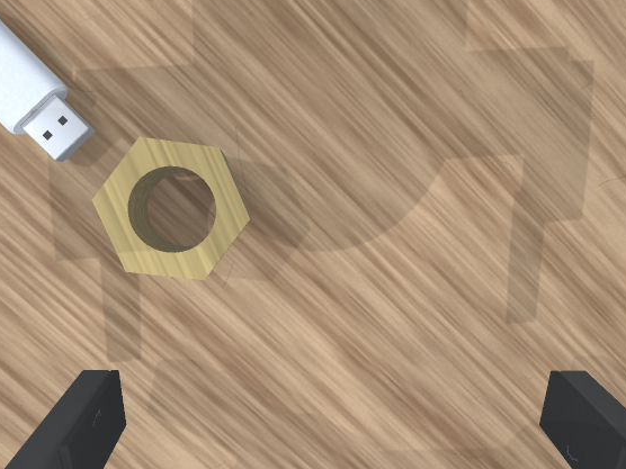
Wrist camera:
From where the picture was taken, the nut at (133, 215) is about 102 mm away.
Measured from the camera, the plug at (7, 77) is 101 mm away.
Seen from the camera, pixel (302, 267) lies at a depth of 121 mm.
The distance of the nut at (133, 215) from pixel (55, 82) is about 39 mm.
